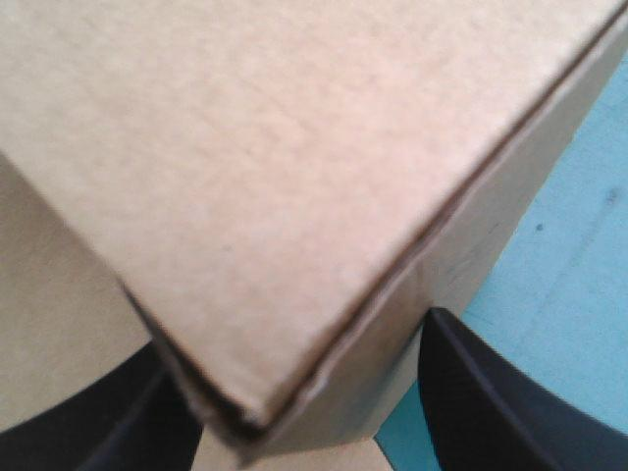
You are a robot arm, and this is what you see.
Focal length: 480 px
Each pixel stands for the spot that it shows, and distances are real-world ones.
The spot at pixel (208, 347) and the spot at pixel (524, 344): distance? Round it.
About 8 in, straight-line.
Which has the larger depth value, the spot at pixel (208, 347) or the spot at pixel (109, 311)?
That would be the spot at pixel (109, 311).
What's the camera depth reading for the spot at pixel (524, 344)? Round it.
Roughly 9 in.
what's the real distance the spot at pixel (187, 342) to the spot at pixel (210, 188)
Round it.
About 1 in.
